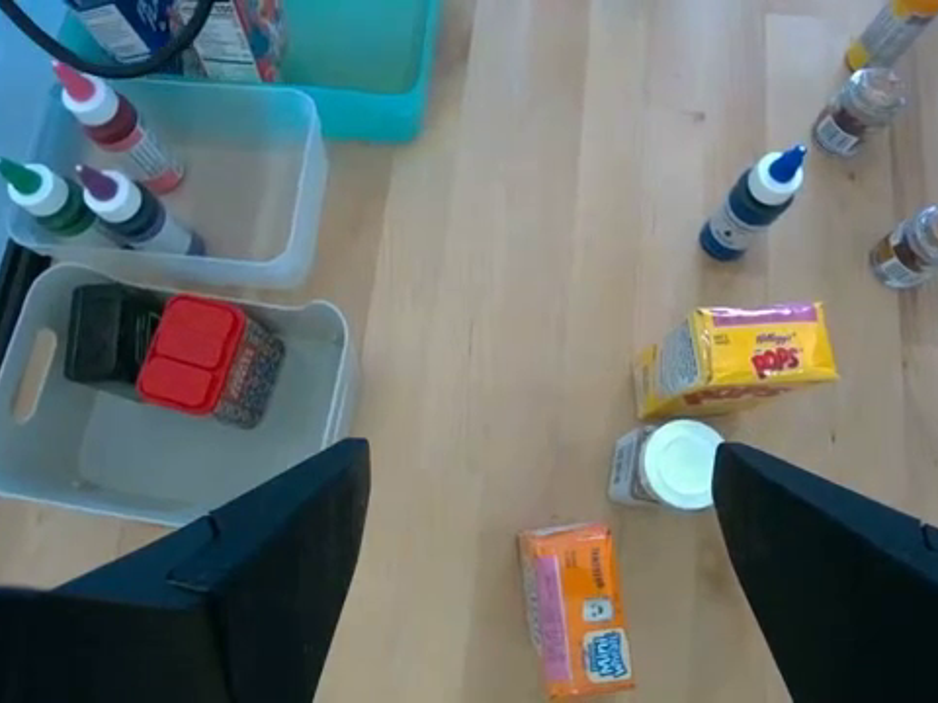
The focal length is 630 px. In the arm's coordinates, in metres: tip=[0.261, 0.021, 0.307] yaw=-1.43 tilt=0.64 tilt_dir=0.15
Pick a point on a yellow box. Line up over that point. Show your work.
Yellow box: at (741, 354)
Going straight down, the gripper lands at: (499, 525)
Error right in the picture ~ 0.117 m
Error up in the picture ~ 0.078 m
Picture right, in the arm's axes = (cos(yaw), sin(yaw)) = (cos(-1.43), sin(-1.43)) = (0.140, -0.990)
Picture up, in the arm's axes = (-sin(yaw), cos(yaw)) = (0.990, 0.140)
Move = error right * picture right + error up * picture up = 0.117 * (0.140, -0.990) + 0.078 * (0.990, 0.140) = (0.094, -0.105) m
New position = tip + move = (0.261, 0.021) + (0.094, -0.105) = (0.355, -0.084) m
Length of the move = sqrt(0.094**2 + (-0.105)**2) = 0.141 m
Already lined up (within 0.02 m)? 0.141 >= 0.02, so no
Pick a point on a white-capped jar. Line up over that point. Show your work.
White-capped jar: at (663, 455)
Going straight down, the gripper lands at: (499, 525)
Error right in the picture ~ 0.081 m
Error up in the picture ~ 0.031 m
Picture right, in the arm's axes = (cos(yaw), sin(yaw)) = (cos(-1.43), sin(-1.43)) = (0.140, -0.990)
Picture up, in the arm's axes = (-sin(yaw), cos(yaw)) = (0.990, 0.140)
Move = error right * picture right + error up * picture up = 0.081 * (0.140, -0.990) + 0.031 * (0.990, 0.140) = (0.042, -0.076) m
New position = tip + move = (0.261, 0.021) + (0.042, -0.076) = (0.303, -0.055) m
Length of the move = sqrt(0.042**2 + (-0.076)**2) = 0.087 m
Already lined up (within 0.02 m)? 0.087 >= 0.02, so no
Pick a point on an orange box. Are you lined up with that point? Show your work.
Orange box: at (567, 559)
Going straight down, the gripper lands at: (499, 525)
Error right in the picture ~ 0.029 m
Error up in the picture ~ -0.018 m
Picture right, in the arm's axes = (cos(yaw), sin(yaw)) = (cos(-1.43), sin(-1.43)) = (0.140, -0.990)
Picture up, in the arm's axes = (-sin(yaw), cos(yaw)) = (0.990, 0.140)
Move = error right * picture right + error up * picture up = 0.029 * (0.140, -0.990) + (-0.018) * (0.990, 0.140) = (-0.014, -0.031) m
New position = tip + move = (0.261, 0.021) + (-0.014, -0.031) = (0.247, -0.010) m
Length of the move = sqrt((-0.014)**2 + (-0.031)**2) = 0.034 m
Lined up (within 0.02 m)? 0.034 >= 0.02, so no
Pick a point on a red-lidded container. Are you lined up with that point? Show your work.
Red-lidded container: at (215, 354)
Going straight down, the gripper lands at: (499, 525)
Error right in the picture ~ -0.161 m
Error up in the picture ~ 0.090 m
Picture right, in the arm's axes = (cos(yaw), sin(yaw)) = (cos(-1.43), sin(-1.43)) = (0.140, -0.990)
Picture up, in the arm's axes = (-sin(yaw), cos(yaw)) = (0.990, 0.140)
Move = error right * picture right + error up * picture up = -0.161 * (0.140, -0.990) + 0.090 * (0.990, 0.140) = (0.067, 0.172) m
New position = tip + move = (0.261, 0.021) + (0.067, 0.172) = (0.328, 0.193) m
Length of the move = sqrt(0.067**2 + 0.172**2) = 0.185 m
Lined up (within 0.02 m)? 0.185 >= 0.02, so no
